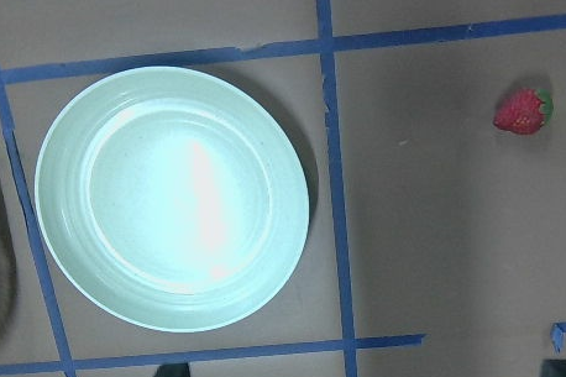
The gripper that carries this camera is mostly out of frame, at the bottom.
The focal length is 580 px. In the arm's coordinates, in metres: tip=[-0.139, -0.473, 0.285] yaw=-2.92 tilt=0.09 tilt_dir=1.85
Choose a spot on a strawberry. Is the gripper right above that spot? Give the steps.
Strawberry: pixel (523, 114)
Going straight down, the gripper lands at: (343, 174)
Error right in the picture: about 0.120 m
Error up in the picture: about 0.045 m
Picture right, in the arm's axes = (cos(yaw), sin(yaw)) = (cos(-2.92), sin(-2.92)) = (-0.976, -0.220)
Picture up, in the arm's axes = (-sin(yaw), cos(yaw)) = (0.220, -0.976)
Move = error right * picture right + error up * picture up = 0.120 * (-0.976, -0.220) + 0.045 * (0.220, -0.976) = (-0.107, -0.070) m
New position = tip + move = (-0.139, -0.473) + (-0.107, -0.070) = (-0.246, -0.543) m
Distance to move = sqrt((-0.107)^2 + (-0.070)^2) = 0.128 m
Lined up (within 0.02 m)? 0.128 >= 0.02, so no
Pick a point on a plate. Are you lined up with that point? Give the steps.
Plate: pixel (173, 203)
Going straight down, the gripper lands at: (343, 174)
Error right in the picture: about -0.128 m
Error up in the picture: about -0.019 m
Picture right, in the arm's axes = (cos(yaw), sin(yaw)) = (cos(-2.92), sin(-2.92)) = (-0.976, -0.220)
Picture up, in the arm's axes = (-sin(yaw), cos(yaw)) = (0.220, -0.976)
Move = error right * picture right + error up * picture up = -0.128 * (-0.976, -0.220) + (-0.019) * (0.220, -0.976) = (0.121, 0.047) m
New position = tip + move = (-0.139, -0.473) + (0.121, 0.047) = (-0.018, -0.426) m
Distance to move = sqrt(0.121^2 + 0.047^2) = 0.130 m
Lined up (within 0.02 m)? 0.130 >= 0.02, so no
